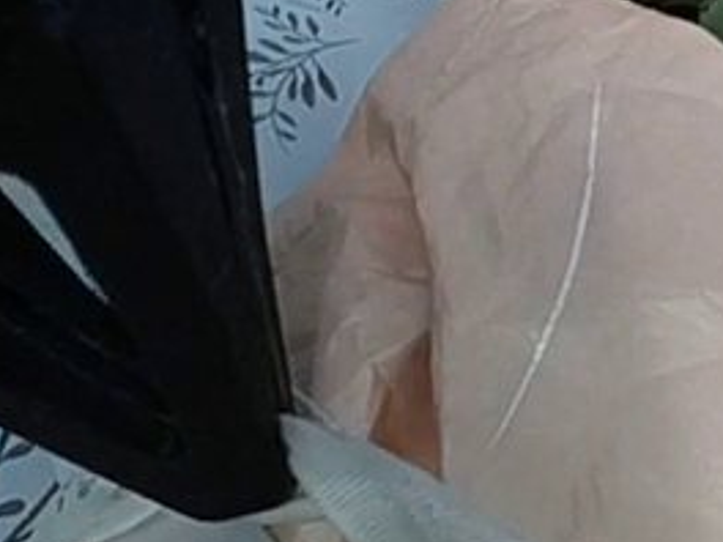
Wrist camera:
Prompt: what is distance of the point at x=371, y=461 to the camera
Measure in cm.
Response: It's 10.9 cm away.

